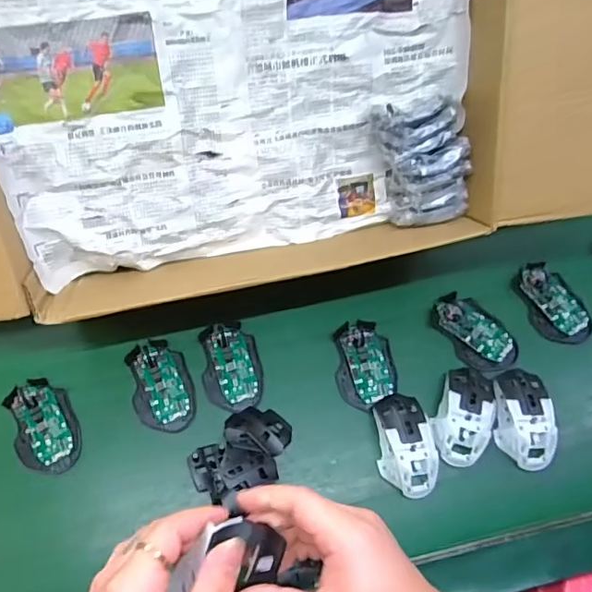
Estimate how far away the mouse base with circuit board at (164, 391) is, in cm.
63.1
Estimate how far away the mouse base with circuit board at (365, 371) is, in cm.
64.1
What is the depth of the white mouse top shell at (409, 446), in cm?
60.0
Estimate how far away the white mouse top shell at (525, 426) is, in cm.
61.1
